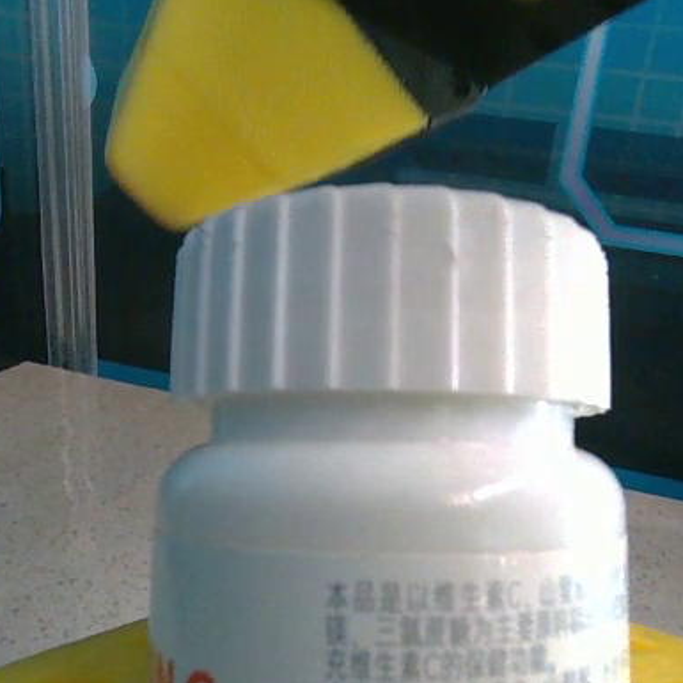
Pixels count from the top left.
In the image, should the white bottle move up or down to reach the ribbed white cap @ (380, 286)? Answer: up
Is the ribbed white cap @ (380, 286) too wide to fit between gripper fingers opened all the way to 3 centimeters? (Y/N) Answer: N
